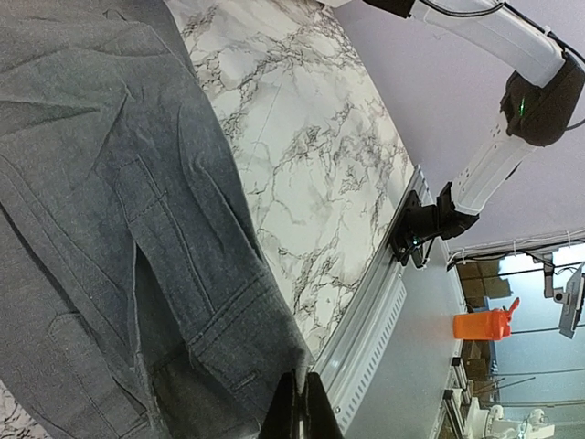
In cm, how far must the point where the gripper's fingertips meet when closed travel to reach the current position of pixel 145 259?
15.9

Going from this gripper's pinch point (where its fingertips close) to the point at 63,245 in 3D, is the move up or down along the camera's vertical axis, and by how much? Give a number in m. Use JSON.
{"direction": "up", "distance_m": 0.040}

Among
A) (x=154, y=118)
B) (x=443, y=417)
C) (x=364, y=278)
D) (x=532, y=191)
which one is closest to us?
(x=154, y=118)

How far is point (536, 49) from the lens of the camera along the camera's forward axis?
21.1 centimetres

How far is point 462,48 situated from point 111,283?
0.723 m

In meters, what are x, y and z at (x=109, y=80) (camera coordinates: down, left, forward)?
(-0.116, 0.152, 0.197)

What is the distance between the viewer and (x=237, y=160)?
30.8cm

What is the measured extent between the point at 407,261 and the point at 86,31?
0.587 metres

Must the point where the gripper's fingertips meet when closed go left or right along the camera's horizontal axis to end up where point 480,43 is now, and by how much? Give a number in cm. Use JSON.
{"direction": "right", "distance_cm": 18.1}

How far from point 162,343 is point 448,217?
0.474m

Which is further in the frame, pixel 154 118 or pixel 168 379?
pixel 154 118

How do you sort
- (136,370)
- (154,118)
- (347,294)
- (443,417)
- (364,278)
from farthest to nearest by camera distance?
(443,417), (364,278), (347,294), (154,118), (136,370)

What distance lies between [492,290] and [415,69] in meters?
2.660

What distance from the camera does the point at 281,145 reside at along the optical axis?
362mm

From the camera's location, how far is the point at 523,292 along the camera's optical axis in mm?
2324

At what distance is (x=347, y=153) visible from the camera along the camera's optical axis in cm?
47.5

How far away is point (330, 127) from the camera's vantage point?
0.453 meters

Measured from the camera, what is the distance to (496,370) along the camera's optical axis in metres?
2.911

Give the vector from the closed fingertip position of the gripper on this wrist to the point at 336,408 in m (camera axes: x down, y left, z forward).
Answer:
(0.181, -0.049, 0.254)

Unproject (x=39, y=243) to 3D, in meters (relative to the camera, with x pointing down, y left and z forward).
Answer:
(0.012, 0.170, 0.154)

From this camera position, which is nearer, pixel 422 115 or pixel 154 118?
pixel 154 118

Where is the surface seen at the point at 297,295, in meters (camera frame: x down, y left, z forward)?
(0.078, 0.001, 0.337)

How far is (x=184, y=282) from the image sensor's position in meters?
0.205

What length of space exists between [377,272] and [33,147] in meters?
0.469

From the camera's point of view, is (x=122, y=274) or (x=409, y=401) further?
(x=409, y=401)

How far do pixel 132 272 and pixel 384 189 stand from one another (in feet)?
1.502

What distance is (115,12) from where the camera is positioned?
209 mm
